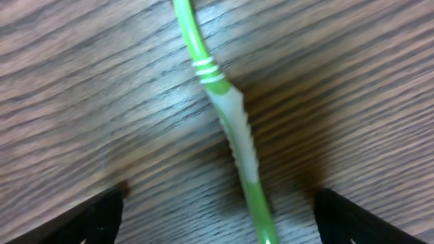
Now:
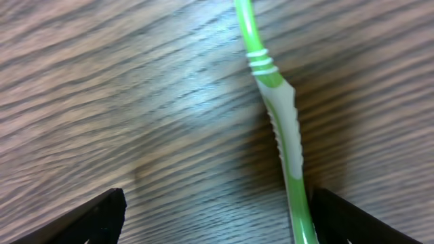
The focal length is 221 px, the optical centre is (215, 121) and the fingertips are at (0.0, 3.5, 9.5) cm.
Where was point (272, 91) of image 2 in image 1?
[221, 98]
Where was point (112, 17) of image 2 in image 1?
[54, 29]
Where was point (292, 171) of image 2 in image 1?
[248, 175]
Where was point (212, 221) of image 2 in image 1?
[196, 223]
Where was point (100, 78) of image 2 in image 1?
[45, 93]
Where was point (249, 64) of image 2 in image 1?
[196, 73]
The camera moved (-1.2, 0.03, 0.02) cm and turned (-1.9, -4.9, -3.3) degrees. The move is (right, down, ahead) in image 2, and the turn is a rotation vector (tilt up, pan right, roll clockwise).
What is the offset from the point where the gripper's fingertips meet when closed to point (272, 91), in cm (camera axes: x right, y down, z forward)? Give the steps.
Same point in image 1: (221, 98)
Lens distortion: small
Corrected for the turn = (221, 98) rotated by (1.9, 4.9, 3.3) degrees = (242, 91)
Parallax in x = 242 - 272 = -30 px
Pixels from centre = 242 - 215 = 27 px
Depth = (focal length * move right - pixels from centre * move ahead) / parallax = (221 * (-1.2) - 27 * 0.02) / (-30) = (-265.2 - 0.54) / (-30) = -265.74 / (-30) = 8.9 cm
Right of the camera = (x - centre x) * depth / focal length = (272 - 215) * 8.9 / 221 = 2.3 cm
Down from the camera = (y - centre y) * depth / focal length = (91 - 121) * 8.9 / 221 = -1.2 cm
From the fingertips = (right, down, depth) - fingertips = (2.3, -1.2, 8.9) - (0.0, 3.5, 9.5) = (2.3, -4.7, -0.6) cm
Between the fingers? no
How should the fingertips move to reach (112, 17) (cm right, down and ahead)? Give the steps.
Same point in image 1: (54, 29)
Lens distortion: small, but there's too little parallax to triangulate reliably
Depth ≈ 9.3 cm
Right of the camera = (x - centre x) * depth / focal length = (112 - 215) * 9.3 / 221 = -4.3 cm
Down from the camera = (y - centre y) * depth / focal length = (17 - 121) * 9.3 / 221 = -4.4 cm
From the fingertips = (right, down, depth) - fingertips = (-4.3, -4.4, 9.3) - (0.0, 3.5, 9.5) = (-4.3, -7.9, -0.2) cm
Between the fingers? no
